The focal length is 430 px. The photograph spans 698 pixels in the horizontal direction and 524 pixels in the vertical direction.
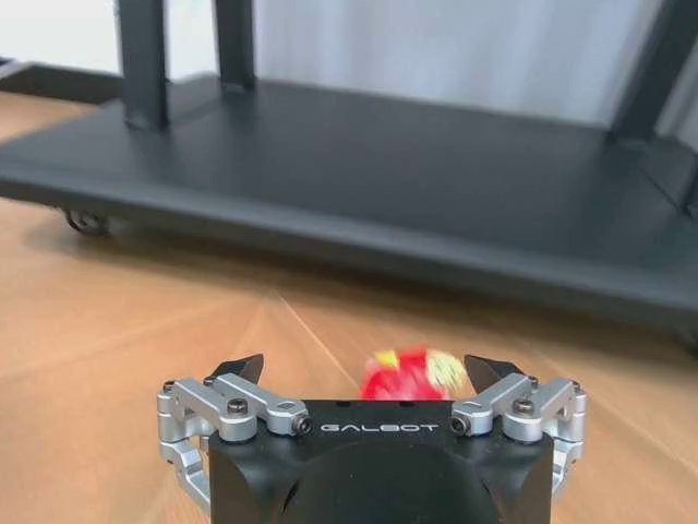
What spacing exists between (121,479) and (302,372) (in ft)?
0.401

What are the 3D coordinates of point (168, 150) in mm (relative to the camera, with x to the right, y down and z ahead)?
(-161, -106, 391)

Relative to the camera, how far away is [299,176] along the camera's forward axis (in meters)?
0.367

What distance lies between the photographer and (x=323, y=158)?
0.406m

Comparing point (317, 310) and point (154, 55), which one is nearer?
point (317, 310)

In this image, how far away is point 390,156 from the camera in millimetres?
427

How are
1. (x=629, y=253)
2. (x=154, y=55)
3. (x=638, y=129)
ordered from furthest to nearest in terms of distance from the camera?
(x=638, y=129)
(x=154, y=55)
(x=629, y=253)

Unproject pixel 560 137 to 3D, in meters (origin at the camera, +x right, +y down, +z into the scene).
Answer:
(0.272, -0.163, 0.537)

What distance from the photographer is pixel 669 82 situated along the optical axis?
0.485 meters

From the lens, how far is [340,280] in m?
0.395

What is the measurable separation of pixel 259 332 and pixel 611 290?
0.810 feet

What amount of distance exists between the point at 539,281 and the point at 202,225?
24.1 cm

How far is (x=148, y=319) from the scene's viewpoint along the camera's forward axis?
0.331 meters

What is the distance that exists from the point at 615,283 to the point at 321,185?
226 millimetres

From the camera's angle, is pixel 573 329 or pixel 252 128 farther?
pixel 252 128

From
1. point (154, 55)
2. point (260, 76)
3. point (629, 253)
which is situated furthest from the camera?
point (260, 76)

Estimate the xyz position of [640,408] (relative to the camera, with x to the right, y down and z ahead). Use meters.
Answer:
(0.208, 0.100, 0.298)

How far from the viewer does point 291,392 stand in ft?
0.936

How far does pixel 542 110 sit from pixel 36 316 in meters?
0.693

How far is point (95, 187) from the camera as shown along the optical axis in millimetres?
329

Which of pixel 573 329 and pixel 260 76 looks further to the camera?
pixel 260 76

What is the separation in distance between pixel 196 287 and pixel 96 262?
10.2 centimetres

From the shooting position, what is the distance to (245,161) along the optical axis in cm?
38.7
